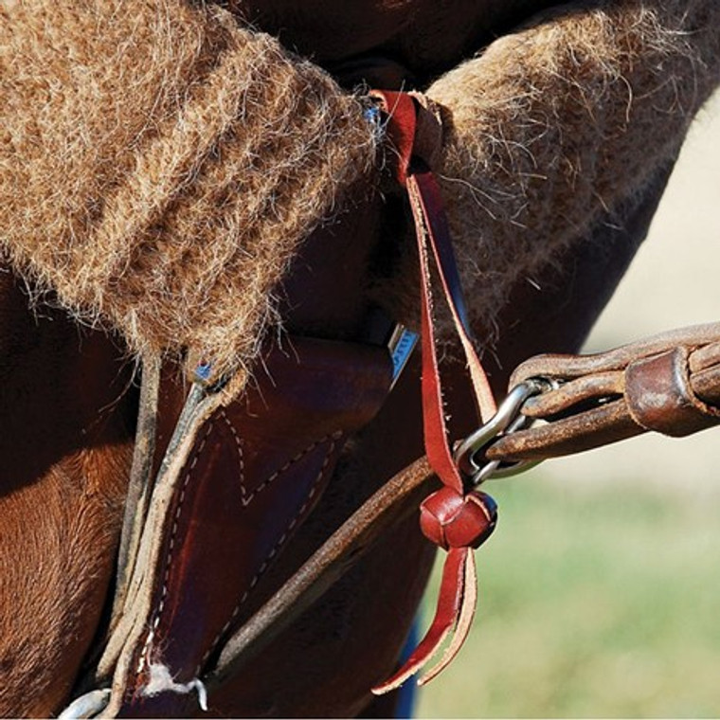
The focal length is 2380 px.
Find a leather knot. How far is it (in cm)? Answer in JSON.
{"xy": [458, 518], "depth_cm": 86.0}
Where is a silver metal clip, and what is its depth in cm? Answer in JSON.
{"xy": [495, 430], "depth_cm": 85.0}
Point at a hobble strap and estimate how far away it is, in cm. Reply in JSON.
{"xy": [454, 499], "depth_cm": 86.5}
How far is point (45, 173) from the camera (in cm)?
82.7
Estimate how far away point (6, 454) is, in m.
0.90
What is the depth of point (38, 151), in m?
0.83
